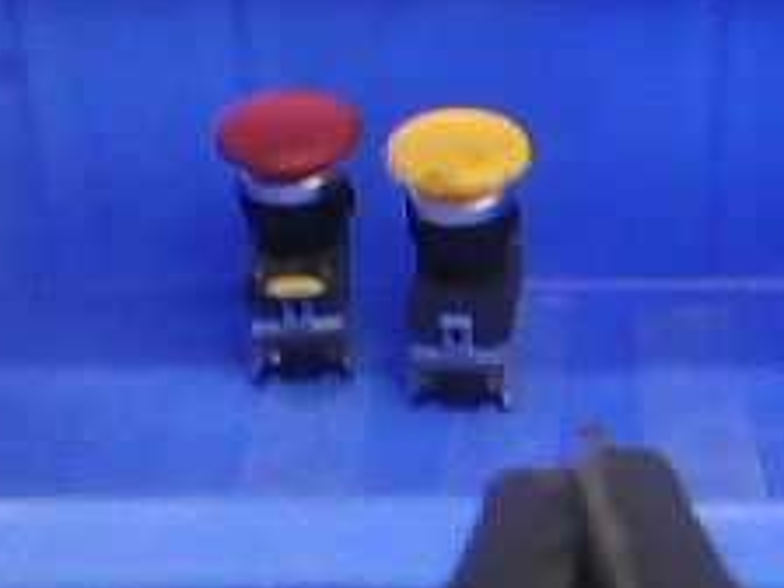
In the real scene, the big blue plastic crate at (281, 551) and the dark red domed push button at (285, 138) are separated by 26.6 cm, point to point.
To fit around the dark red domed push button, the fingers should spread 3.7 cm.
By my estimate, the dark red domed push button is 43.9 cm from the camera.
